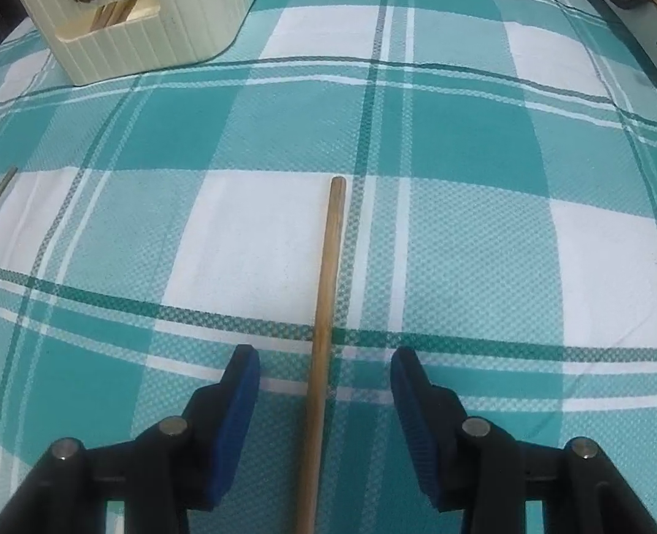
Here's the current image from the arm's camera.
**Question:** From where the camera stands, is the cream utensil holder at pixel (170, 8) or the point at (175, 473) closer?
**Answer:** The point at (175, 473) is the nearer one.

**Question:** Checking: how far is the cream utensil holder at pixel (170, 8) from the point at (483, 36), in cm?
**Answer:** 22.1 cm or so.

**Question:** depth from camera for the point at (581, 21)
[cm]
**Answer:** Looks like 24.5 cm.

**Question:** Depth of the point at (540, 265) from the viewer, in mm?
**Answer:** About 152 mm from the camera.

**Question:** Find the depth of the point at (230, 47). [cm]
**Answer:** Estimated at 23.5 cm.

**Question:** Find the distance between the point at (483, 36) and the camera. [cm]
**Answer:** It's about 22.4 cm away.

